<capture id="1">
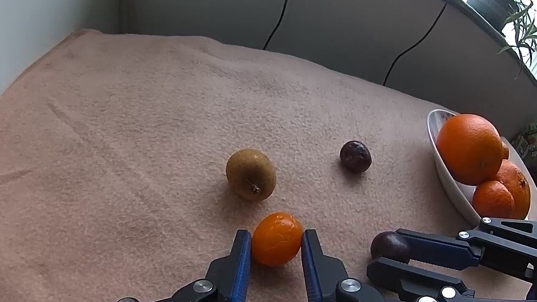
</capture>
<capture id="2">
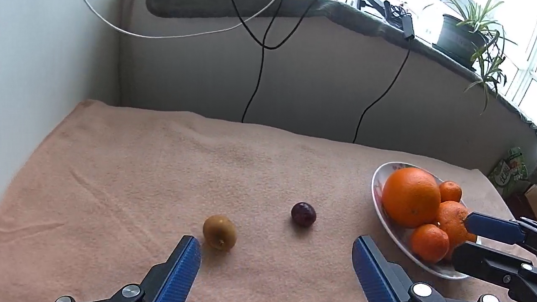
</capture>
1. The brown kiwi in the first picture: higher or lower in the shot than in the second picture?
Higher
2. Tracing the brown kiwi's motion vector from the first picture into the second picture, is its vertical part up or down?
Down
